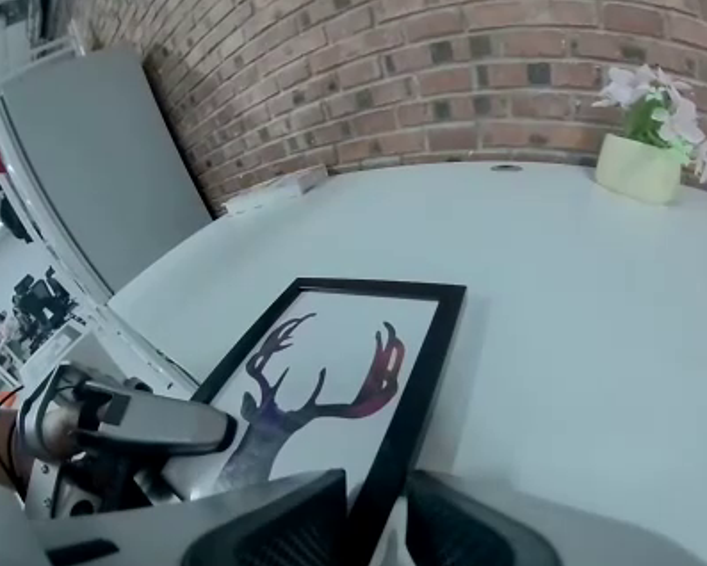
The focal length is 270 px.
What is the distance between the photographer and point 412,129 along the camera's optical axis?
23.11 inches

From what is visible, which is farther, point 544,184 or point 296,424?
point 544,184

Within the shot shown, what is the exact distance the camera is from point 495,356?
0.463ft

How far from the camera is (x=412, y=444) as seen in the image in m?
0.108

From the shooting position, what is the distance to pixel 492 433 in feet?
0.344

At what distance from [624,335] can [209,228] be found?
2.686ft

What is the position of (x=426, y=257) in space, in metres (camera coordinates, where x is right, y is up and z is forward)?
(0.070, 0.026, 0.254)

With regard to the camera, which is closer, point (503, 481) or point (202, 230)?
point (503, 481)

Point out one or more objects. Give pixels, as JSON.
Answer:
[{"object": "table", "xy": [654, 376]}, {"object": "potted plant", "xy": [652, 134]}]

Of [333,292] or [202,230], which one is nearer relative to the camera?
[333,292]

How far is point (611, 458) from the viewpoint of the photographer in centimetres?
7.2

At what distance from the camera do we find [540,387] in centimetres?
11.6

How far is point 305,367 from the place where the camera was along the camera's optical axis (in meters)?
0.152

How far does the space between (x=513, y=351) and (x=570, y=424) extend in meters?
0.055

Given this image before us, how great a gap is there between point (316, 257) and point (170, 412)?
23.3 cm

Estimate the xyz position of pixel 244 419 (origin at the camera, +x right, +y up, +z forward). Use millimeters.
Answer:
(-65, -76, 136)

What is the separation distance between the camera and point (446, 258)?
243 millimetres

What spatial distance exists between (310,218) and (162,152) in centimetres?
89.4
